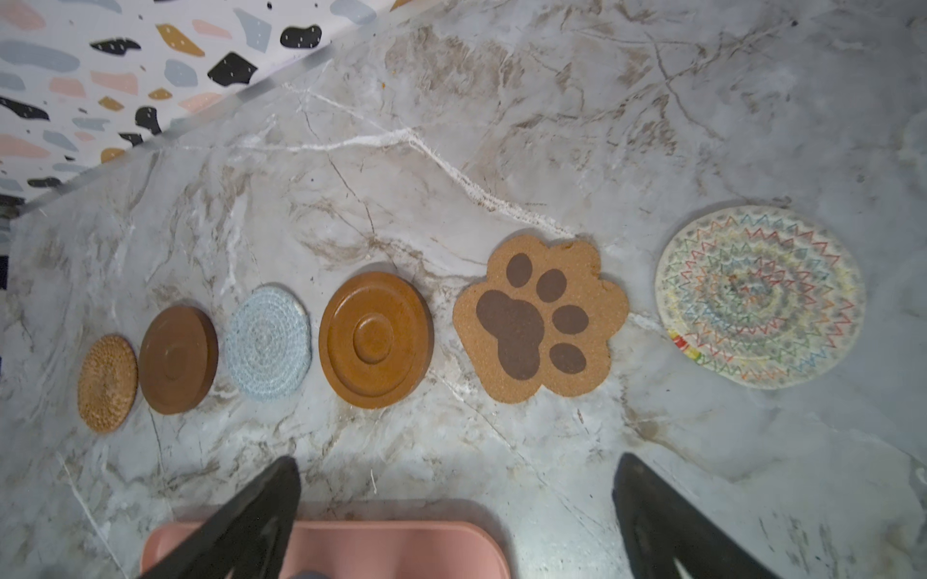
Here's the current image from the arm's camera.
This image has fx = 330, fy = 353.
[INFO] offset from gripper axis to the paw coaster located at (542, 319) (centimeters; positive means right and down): [6.6, 4.0]
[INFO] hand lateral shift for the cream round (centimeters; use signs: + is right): 19.2
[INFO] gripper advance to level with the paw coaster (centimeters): 14.2
